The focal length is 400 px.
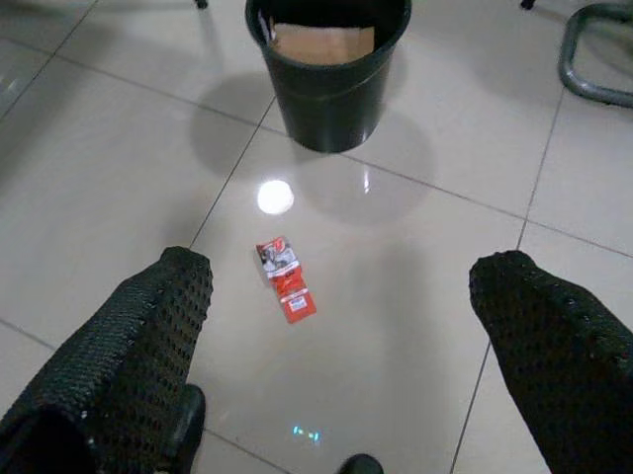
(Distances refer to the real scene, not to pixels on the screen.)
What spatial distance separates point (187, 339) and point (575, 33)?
3.694 ft

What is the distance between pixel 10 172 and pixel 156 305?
1.06 metres

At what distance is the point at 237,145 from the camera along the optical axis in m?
0.85

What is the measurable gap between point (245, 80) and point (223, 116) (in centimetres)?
10.5

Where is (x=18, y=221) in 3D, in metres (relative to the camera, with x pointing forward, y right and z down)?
(0.842, -0.636, -0.024)

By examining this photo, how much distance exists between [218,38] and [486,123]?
65.4 centimetres

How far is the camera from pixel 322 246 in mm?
762

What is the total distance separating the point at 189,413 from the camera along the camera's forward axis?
644 mm

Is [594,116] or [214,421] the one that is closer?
[214,421]

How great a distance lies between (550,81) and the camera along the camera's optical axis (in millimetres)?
880

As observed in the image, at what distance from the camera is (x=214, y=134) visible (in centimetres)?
86.9

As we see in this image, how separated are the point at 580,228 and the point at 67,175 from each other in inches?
41.96

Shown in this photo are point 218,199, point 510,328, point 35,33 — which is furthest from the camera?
point 35,33

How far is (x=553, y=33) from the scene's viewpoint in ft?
3.02

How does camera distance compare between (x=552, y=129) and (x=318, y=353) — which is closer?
(x=318, y=353)

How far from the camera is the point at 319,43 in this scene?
0.74 m

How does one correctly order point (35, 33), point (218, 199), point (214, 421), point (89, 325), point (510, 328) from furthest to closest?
point (35, 33), point (218, 199), point (214, 421), point (510, 328), point (89, 325)

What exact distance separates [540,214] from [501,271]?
798 millimetres

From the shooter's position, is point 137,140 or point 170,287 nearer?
point 170,287

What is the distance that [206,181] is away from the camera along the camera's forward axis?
32.70 inches

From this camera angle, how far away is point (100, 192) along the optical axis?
0.85m

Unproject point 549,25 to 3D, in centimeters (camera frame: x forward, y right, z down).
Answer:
(92.8, 54.2, -48.6)

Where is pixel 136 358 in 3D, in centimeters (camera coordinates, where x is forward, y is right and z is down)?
(6.2, -2.8, 2.0)
